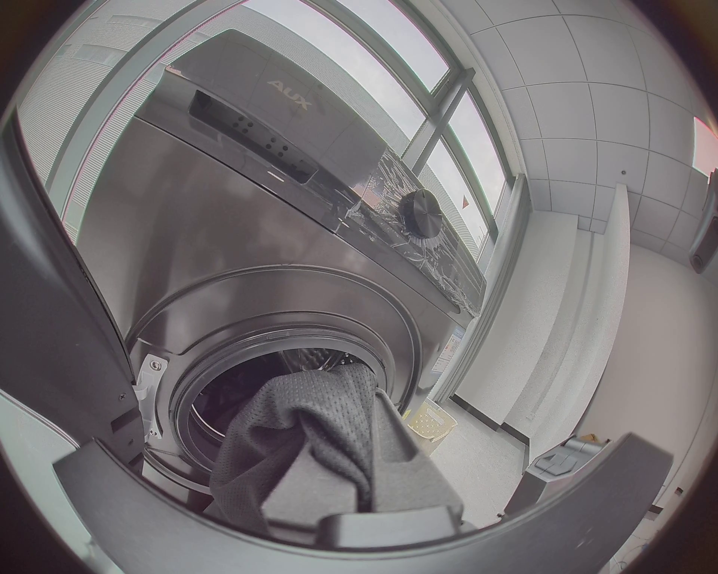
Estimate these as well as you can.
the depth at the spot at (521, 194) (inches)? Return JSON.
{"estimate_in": 70.1}
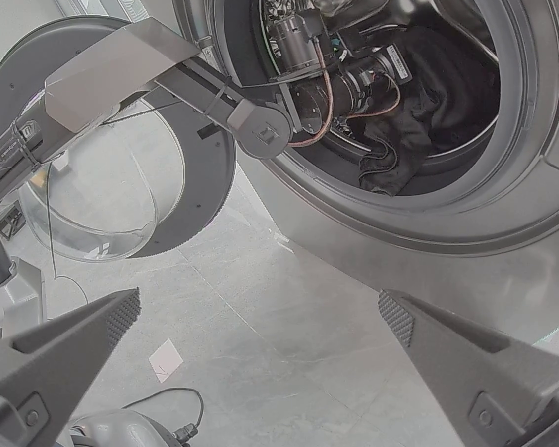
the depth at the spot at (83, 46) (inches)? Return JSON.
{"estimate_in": 8.5}
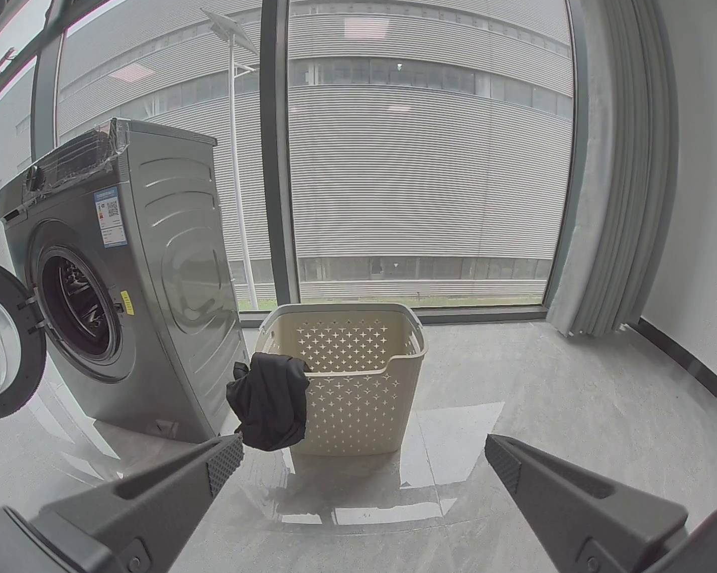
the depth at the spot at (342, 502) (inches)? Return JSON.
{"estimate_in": 19.5}
